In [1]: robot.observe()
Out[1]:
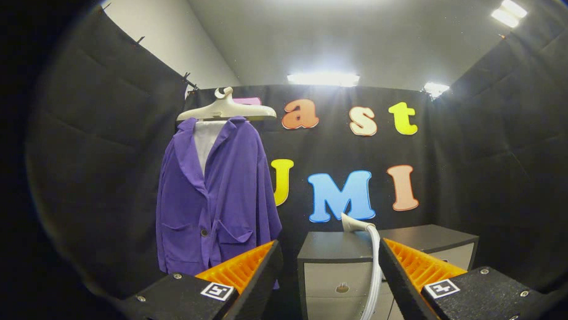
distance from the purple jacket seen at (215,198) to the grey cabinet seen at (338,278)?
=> 38.9 cm
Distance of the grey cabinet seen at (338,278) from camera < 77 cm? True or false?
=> True
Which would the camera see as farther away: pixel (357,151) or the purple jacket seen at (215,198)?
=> Pixel (357,151)
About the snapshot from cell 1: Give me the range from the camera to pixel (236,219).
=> 50.1 cm
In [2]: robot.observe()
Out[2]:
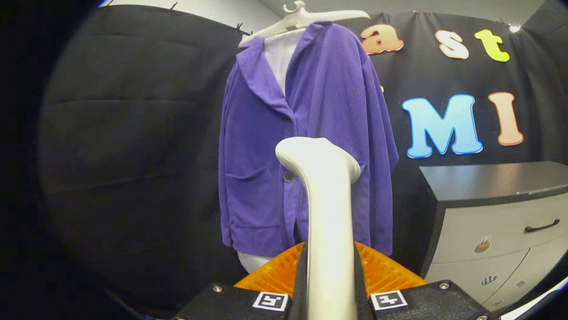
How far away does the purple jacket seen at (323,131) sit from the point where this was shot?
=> 34.5 cm
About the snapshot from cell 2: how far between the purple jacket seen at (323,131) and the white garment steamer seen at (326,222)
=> 25.1 cm
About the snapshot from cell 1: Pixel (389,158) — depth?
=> 100.7 cm
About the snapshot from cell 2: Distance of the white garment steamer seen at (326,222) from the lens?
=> 12.1 cm
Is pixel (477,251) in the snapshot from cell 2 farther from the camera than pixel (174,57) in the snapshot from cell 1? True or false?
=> False
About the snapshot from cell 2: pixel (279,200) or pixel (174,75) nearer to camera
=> Pixel (279,200)
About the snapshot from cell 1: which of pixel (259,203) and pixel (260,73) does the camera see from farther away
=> Pixel (260,73)
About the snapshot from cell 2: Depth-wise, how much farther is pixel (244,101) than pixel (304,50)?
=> 6.6 cm
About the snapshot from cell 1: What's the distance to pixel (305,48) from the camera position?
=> 233.5 cm
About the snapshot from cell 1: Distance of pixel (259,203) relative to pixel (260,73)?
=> 301.6 cm
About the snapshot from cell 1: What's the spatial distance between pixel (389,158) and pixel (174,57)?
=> 221.9 cm
